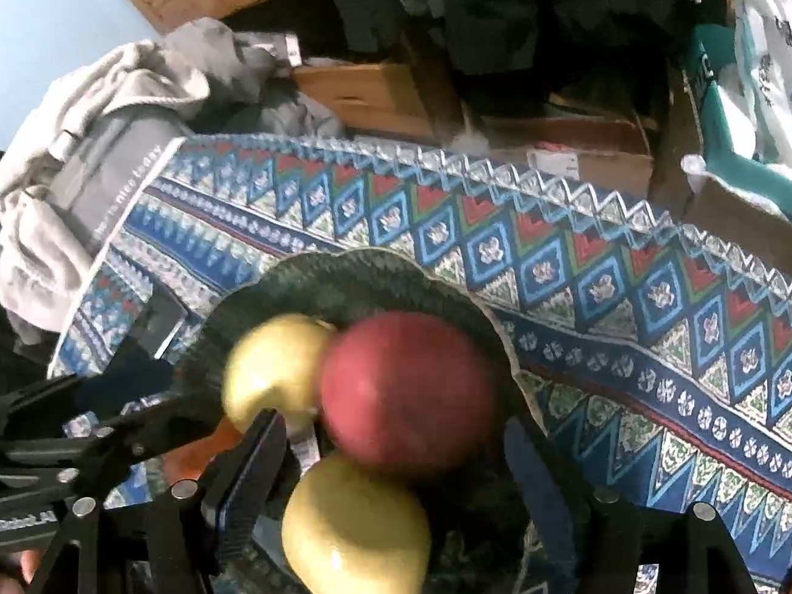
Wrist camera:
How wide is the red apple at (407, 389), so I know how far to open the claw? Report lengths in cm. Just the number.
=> 6.7
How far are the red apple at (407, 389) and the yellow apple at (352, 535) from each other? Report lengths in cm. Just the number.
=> 5.6
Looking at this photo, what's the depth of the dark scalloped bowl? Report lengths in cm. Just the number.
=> 20.9
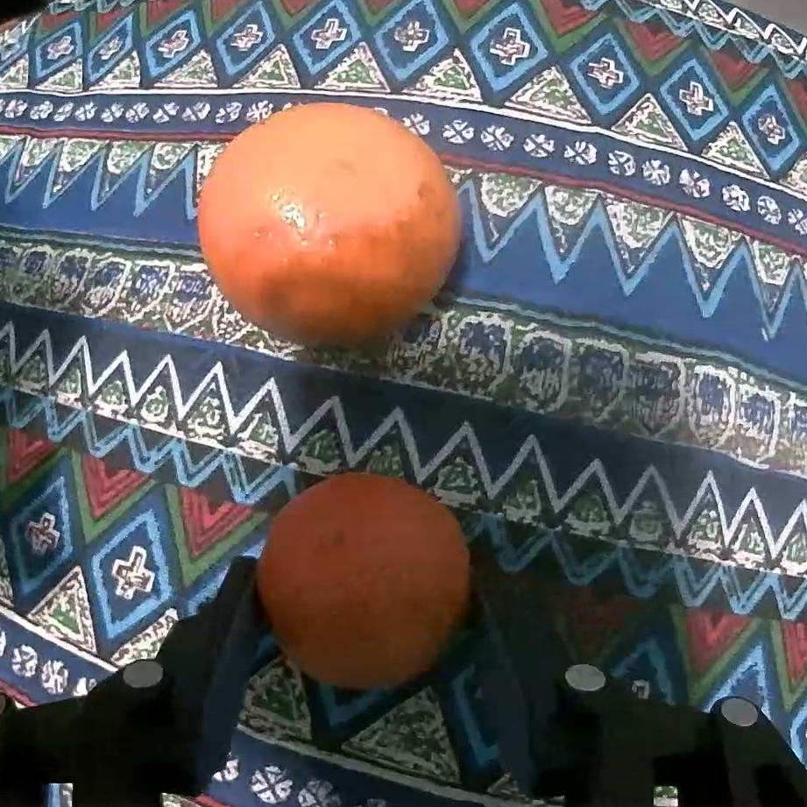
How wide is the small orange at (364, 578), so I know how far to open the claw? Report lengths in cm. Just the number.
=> 4.2
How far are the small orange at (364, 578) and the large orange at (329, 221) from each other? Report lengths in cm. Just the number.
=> 7.2
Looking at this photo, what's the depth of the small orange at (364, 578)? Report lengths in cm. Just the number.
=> 9.5
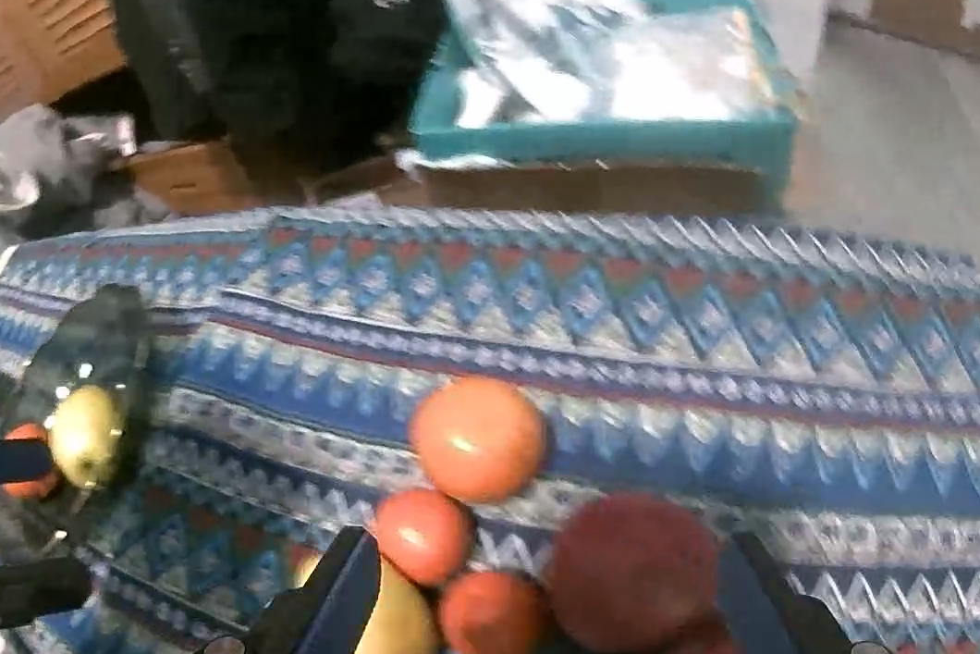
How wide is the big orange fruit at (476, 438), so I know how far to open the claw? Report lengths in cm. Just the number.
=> 6.3
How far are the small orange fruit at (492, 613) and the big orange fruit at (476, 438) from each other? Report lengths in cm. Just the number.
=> 8.1
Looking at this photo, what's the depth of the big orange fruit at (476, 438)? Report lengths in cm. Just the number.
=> 26.5
